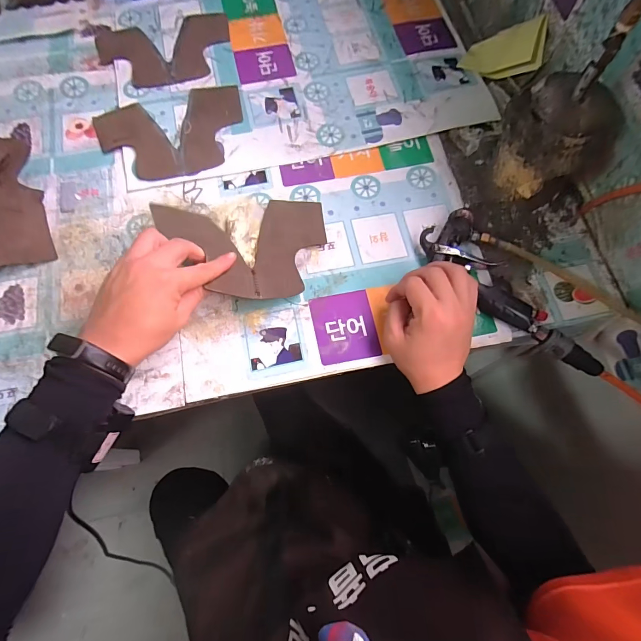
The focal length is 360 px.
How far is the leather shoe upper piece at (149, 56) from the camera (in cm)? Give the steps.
Opposite edges: (99, 58), (229, 40)
Physical span ≈ 19.9 cm
Span in the image = sqrt((229 - 99)^2 + (58 - 40)^2) = 131 px
Distance from the camera = focal length * physical span / span in the image = 360 * 19.9 / 131 = 54.7 cm
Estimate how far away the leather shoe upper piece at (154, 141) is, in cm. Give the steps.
Opposite edges: (100, 147), (242, 114)
Physical span ≈ 20.2 cm
Span in the image = sqrt((242 - 100)^2 + (147 - 114)^2) = 146 px
Distance from the camera = focal length * physical span / span in the image = 360 * 20.2 / 146 = 49.8 cm
